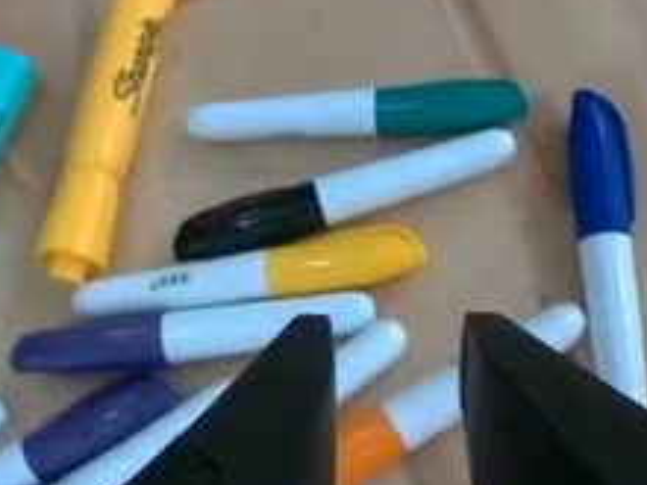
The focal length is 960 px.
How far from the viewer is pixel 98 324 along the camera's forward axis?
236 millimetres

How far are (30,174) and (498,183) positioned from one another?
0.126 m

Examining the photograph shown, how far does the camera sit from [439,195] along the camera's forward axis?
24.2cm

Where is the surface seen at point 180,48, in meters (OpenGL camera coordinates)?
(-0.040, 0.055, -0.270)

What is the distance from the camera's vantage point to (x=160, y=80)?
0.876 ft

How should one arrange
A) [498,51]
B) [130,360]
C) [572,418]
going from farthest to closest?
1. [498,51]
2. [130,360]
3. [572,418]

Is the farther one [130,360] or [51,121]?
[51,121]

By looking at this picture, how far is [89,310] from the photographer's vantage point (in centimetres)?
23.7

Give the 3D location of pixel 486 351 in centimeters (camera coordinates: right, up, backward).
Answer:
(1.6, -1.1, -9.6)

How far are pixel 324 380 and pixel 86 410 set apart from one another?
0.498 feet

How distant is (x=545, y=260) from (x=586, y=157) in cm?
2.7

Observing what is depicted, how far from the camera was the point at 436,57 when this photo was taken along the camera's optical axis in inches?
10.13

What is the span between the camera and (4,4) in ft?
0.933

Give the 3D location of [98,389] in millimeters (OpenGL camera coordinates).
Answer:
(-54, -35, -231)

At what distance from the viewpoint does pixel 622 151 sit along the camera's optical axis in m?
0.230

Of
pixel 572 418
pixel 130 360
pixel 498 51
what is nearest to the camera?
pixel 572 418

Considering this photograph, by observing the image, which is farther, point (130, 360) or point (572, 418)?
point (130, 360)

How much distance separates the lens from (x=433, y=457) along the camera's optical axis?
8.70 inches

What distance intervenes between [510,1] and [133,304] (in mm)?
129

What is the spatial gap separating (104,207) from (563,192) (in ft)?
0.377

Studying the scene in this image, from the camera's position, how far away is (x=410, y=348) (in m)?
0.230

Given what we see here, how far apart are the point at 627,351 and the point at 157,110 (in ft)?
0.453

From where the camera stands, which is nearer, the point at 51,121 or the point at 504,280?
the point at 504,280
